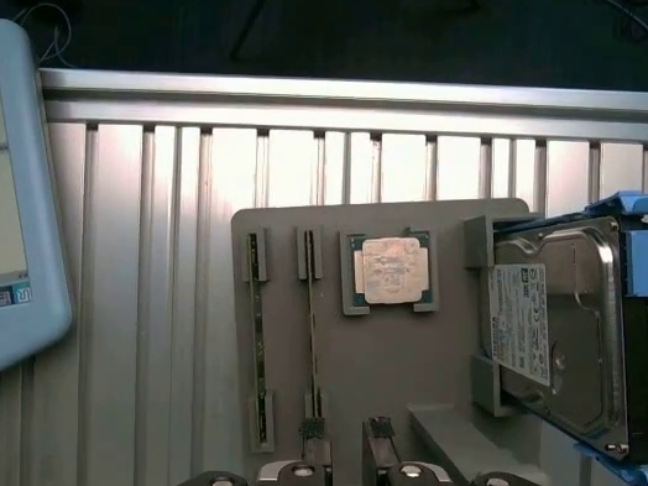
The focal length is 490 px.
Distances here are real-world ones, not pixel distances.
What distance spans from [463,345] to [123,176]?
265mm

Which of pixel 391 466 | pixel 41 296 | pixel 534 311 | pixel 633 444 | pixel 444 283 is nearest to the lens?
pixel 391 466

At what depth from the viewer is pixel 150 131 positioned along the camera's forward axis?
0.347 meters

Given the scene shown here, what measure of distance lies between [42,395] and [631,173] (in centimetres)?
44.7

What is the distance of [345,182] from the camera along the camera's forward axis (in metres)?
0.348

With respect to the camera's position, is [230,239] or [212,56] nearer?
[230,239]

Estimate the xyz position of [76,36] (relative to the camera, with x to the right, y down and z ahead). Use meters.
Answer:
(-0.587, -0.488, 1.156)

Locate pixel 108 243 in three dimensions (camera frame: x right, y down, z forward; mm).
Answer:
(-150, 0, 336)

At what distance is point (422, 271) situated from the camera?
1.062 feet

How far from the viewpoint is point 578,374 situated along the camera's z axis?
8.52 inches

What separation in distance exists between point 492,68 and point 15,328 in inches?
46.15

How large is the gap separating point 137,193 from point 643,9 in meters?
1.402

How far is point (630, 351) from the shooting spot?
19.2 cm

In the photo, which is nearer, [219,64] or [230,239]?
[230,239]

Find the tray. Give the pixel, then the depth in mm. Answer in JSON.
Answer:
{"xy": [414, 364], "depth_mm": 332}

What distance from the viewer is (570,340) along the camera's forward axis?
22.1 cm

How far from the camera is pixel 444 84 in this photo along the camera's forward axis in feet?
1.163

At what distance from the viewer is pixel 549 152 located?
355 mm
